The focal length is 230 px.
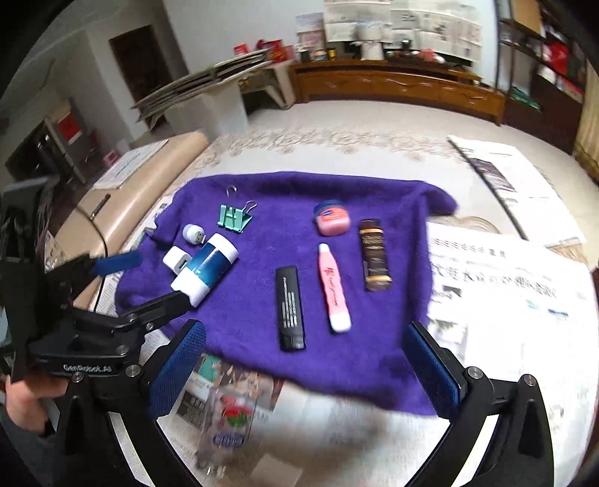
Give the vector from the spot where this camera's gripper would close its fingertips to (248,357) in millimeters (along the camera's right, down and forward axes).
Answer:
(-42, 37, 24)

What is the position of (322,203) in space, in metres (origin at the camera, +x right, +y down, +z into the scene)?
(0.020, -0.057, 0.246)

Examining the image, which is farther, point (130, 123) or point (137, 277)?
point (130, 123)

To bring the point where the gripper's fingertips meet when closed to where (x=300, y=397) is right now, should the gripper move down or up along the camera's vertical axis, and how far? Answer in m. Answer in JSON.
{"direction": "down", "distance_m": 0.077}

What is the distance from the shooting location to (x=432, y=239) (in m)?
0.22

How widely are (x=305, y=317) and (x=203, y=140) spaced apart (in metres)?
0.50

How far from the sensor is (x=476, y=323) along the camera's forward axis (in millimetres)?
161

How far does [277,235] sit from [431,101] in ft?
6.32

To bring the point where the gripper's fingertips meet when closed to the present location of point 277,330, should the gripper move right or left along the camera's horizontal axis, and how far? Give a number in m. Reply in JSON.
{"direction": "left", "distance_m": 0.024}

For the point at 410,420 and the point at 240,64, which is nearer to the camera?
the point at 410,420

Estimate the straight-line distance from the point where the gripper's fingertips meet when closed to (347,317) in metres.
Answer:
0.06

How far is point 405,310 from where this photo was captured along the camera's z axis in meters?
0.18

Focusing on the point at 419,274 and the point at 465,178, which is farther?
the point at 465,178

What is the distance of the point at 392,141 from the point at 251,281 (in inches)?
13.17

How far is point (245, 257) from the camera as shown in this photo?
24.9cm

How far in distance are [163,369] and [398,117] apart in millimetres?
1766

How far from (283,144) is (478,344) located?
0.43 metres

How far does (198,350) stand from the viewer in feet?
0.32

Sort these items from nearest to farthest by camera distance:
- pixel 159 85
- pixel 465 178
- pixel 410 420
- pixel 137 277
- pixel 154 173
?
pixel 410 420
pixel 137 277
pixel 465 178
pixel 154 173
pixel 159 85

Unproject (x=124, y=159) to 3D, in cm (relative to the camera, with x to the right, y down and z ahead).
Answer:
(-58.1, -31.4, 53.1)

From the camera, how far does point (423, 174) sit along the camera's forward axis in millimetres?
288

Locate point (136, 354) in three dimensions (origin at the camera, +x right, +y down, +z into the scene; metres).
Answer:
(-0.094, 0.055, 0.096)

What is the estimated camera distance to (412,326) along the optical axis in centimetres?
9.9

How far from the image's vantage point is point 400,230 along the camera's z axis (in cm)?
21.8

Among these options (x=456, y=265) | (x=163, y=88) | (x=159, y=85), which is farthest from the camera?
(x=159, y=85)

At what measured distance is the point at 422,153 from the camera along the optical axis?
0.32m

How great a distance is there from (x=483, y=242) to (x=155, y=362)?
0.30m
